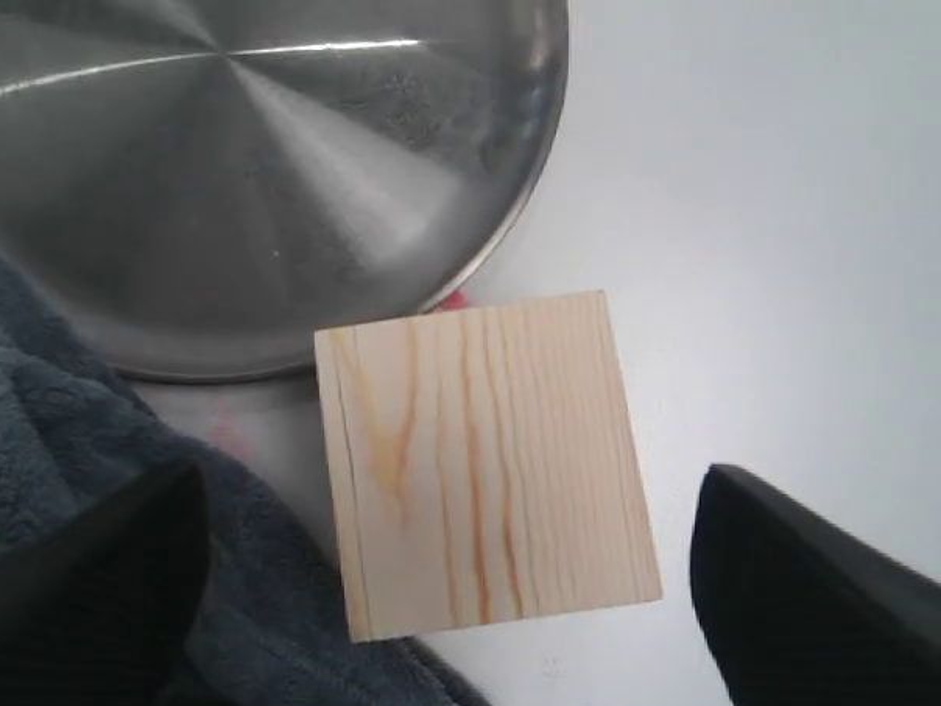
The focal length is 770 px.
Centering the claw on the towel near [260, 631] means moving it 6 centimeters to the left and 9 centimeters down.
Lining up the fingers on the silver plate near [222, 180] means moving them 8 centimeters to the left and 3 centimeters up.
